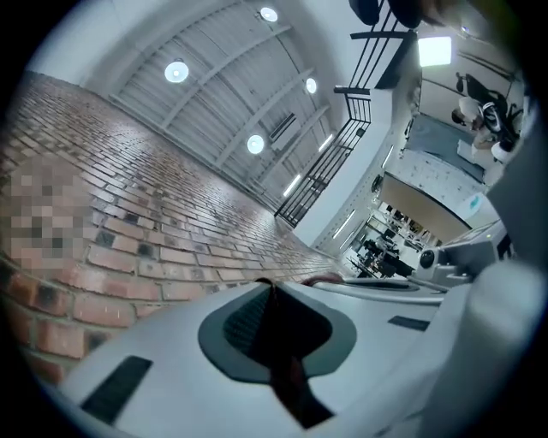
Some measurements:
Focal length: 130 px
> Estimate the camera's range to the surface at (236, 174). Report lengths in centimetres. Just the number.
445
> Need the camera-distance difference: the surface at (355, 239) minus the surface at (187, 166). Report lengths in centimetres. Just the number.
497
> The surface at (327, 101) and the surface at (355, 126): which of them is farther from the lens?
surface at (327, 101)
> Is the surface at (193, 281) less than 70 cm from the camera?
Yes.
> Give me the range from the camera to the surface at (276, 156). Report lengths in centimetres. Just the number.
503
> In three-dimensional space, how far apart are the surface at (276, 156) and the surface at (327, 101) in centimetres? Just the number.
340
> What is the true 3D distance from the surface at (193, 281) to the surface at (187, 166) in centimetres? Just the number.
167
